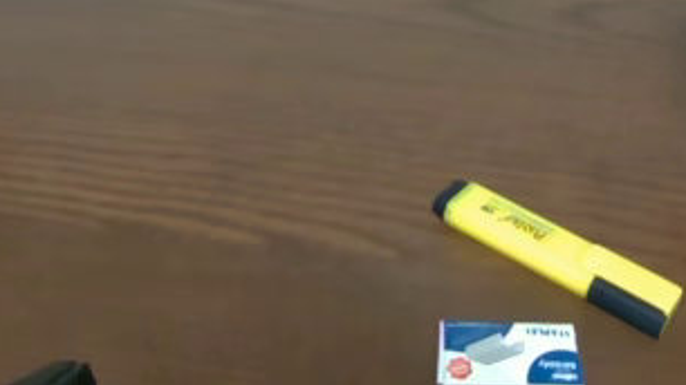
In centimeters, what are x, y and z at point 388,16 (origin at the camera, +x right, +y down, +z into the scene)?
(3.3, -12.4, 50.6)

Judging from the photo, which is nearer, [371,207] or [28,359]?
[28,359]

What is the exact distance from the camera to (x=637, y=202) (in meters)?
0.350

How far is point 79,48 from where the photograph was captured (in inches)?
19.09

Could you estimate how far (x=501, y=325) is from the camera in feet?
0.921

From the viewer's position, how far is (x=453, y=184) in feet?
1.137

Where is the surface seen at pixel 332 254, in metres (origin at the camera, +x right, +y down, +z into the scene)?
(-0.003, 0.027, 0.335)

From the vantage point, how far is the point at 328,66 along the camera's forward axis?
18.06 inches

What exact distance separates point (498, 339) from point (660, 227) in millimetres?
119

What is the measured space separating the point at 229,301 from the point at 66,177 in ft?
0.408

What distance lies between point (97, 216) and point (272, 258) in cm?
9.1

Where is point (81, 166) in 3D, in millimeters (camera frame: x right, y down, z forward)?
(-132, -14, 392)

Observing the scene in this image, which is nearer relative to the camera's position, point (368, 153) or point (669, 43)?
point (368, 153)

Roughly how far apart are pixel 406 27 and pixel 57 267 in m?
0.269

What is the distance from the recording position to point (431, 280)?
0.320m

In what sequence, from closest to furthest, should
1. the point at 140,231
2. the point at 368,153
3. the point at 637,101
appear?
the point at 140,231 < the point at 368,153 < the point at 637,101

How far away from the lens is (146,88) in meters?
0.445

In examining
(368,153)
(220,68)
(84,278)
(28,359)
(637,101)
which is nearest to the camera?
(28,359)

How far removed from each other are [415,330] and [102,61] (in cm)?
28.4

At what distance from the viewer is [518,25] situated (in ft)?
1.604

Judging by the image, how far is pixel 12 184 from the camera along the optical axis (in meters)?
0.383

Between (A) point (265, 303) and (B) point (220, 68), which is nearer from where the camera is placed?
(A) point (265, 303)

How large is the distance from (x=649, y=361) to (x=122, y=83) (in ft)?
1.088
